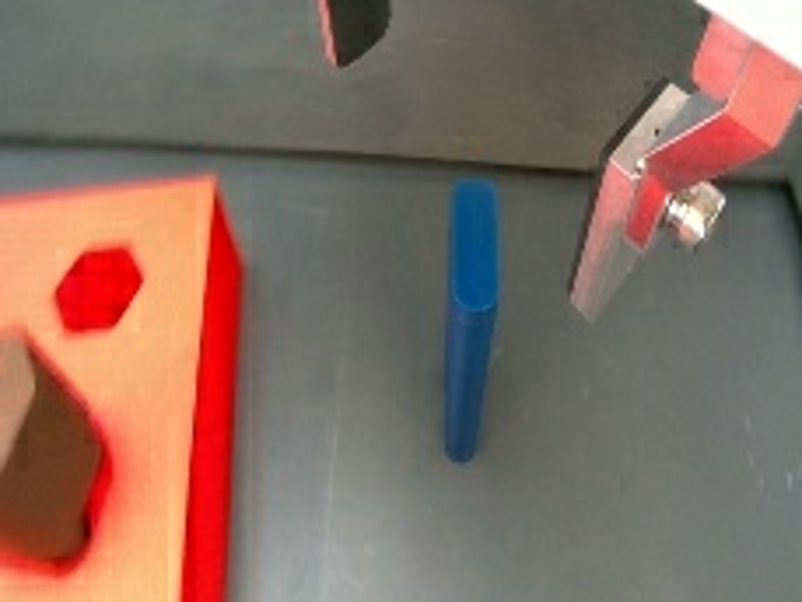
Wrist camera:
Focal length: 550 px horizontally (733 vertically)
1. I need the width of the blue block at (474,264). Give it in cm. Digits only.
1.3
